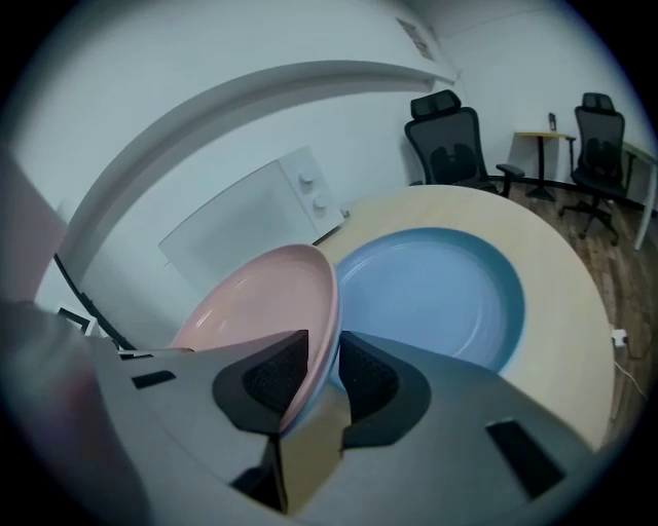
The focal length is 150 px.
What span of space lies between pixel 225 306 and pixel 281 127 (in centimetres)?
85.6

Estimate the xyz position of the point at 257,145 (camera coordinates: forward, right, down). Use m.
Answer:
(0.608, -0.337, -0.547)

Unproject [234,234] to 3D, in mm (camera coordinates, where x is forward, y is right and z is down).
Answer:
(332, -219, -58)

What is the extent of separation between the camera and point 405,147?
97.8cm

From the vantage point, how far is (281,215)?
1.212 ft

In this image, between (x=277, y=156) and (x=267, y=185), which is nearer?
(x=267, y=185)

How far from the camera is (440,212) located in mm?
295

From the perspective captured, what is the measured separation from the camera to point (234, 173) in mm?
601

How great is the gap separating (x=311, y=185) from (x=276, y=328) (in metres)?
0.352

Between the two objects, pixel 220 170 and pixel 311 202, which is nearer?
pixel 311 202

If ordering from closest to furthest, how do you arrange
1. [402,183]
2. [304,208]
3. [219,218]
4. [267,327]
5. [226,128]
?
[267,327] → [219,218] → [304,208] → [226,128] → [402,183]

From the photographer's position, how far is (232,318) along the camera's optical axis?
17.7cm

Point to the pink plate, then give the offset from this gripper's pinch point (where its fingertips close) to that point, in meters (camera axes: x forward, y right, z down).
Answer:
(261,303), offset (0.064, -0.071, -0.001)

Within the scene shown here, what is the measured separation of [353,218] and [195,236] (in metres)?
0.438

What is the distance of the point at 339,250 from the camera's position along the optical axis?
14.35 inches

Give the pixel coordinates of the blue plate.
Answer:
(433, 292)

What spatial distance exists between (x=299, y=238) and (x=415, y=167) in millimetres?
1251

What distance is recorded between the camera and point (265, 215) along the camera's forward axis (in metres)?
0.353

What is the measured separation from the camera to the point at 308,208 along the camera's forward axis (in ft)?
1.298
